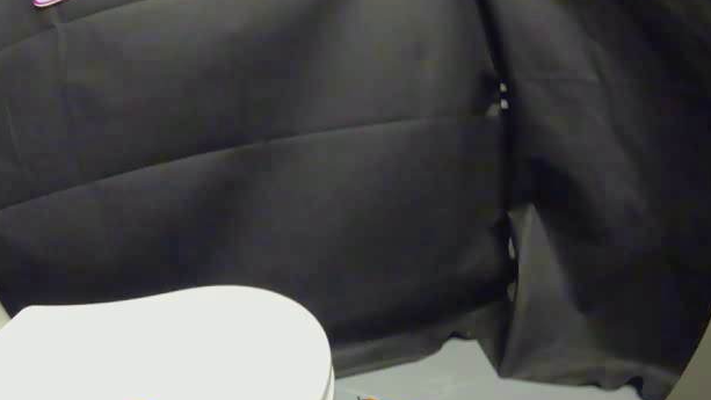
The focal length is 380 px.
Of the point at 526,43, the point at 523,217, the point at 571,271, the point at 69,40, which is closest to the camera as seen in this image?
the point at 69,40

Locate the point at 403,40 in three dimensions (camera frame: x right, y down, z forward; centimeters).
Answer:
(11.6, -37.8, 72.2)

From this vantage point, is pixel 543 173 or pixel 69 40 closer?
pixel 69 40

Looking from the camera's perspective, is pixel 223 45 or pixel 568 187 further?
pixel 568 187

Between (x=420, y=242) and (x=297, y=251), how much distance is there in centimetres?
27.6

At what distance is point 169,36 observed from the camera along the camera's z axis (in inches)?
22.98

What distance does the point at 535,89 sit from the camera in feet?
2.321

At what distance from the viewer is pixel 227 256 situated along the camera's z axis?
691mm

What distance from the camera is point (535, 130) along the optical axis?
2.440 feet

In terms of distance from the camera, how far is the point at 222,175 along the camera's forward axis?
2.162 feet

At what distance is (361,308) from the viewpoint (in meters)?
0.819

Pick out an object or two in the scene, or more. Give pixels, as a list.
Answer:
- toilet lid (136, 376)

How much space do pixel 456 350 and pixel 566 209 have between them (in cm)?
46.4

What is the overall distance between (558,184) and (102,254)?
36.65 inches

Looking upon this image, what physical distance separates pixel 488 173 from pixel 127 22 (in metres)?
0.834

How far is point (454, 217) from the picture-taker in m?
0.845

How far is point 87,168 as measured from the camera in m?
0.568

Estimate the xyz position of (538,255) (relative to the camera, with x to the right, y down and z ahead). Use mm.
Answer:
(435, 127, 809)
